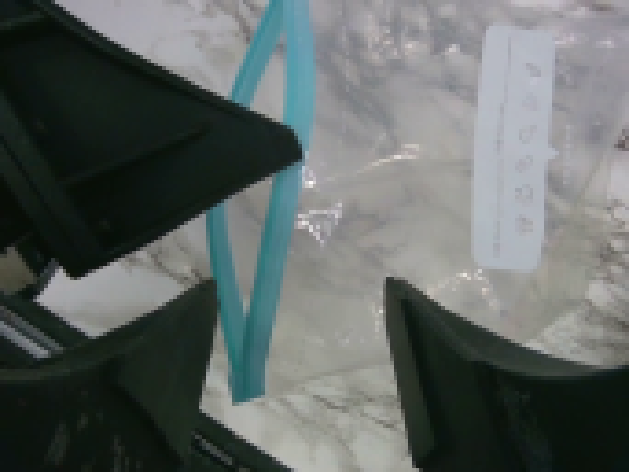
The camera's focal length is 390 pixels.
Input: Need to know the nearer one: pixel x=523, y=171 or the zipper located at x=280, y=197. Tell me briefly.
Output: Closer: the zipper located at x=280, y=197
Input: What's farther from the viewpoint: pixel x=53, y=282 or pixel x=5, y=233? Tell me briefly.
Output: Pixel x=53, y=282 lies farther out.
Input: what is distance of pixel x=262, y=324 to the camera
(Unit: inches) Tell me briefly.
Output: Roughly 6.4 in.
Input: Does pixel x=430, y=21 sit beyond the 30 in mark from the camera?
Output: no
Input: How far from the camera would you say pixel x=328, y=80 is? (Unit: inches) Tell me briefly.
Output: Roughly 12.8 in from the viewpoint.
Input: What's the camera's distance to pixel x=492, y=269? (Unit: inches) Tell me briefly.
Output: About 12.4 in from the camera.
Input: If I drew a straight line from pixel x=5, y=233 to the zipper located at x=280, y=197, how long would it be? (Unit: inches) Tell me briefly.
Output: About 3.4 in.
